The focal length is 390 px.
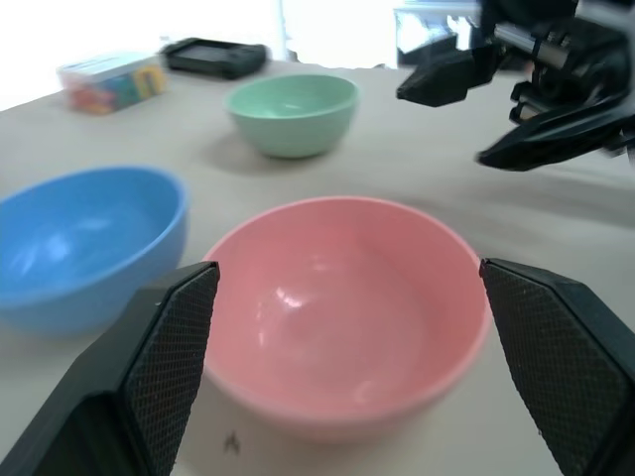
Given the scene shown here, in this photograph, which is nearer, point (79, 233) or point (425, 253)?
point (425, 253)

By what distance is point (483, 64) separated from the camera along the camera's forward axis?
24.3 cm

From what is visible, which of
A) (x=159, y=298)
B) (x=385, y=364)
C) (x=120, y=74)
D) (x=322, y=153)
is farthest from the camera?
(x=120, y=74)

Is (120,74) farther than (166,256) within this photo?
Yes

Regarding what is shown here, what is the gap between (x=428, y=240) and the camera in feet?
0.73

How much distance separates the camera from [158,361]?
0.07 metres

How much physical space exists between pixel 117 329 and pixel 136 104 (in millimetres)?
616

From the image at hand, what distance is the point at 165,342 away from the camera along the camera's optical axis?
2.71 inches

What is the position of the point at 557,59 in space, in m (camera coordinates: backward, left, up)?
(-0.209, -0.129, 0.098)

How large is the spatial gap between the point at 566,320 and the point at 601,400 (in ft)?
0.04

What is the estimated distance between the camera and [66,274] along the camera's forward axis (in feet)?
0.92

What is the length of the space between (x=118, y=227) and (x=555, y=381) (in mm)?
313

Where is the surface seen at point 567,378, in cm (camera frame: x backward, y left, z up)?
(-6.9, -4.4, -2.4)

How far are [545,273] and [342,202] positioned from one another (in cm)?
16.7

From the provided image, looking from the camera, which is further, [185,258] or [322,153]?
[322,153]

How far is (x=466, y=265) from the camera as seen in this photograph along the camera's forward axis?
197mm

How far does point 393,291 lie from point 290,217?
77 mm

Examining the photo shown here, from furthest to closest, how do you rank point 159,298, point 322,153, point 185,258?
1. point 322,153
2. point 185,258
3. point 159,298

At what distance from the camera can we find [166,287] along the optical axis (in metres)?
0.08

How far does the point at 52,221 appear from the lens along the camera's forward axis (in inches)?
11.45

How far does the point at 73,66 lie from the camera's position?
0.58 metres

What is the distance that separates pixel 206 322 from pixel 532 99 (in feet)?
0.77

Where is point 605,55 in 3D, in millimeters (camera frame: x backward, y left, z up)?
(-194, -145, 93)
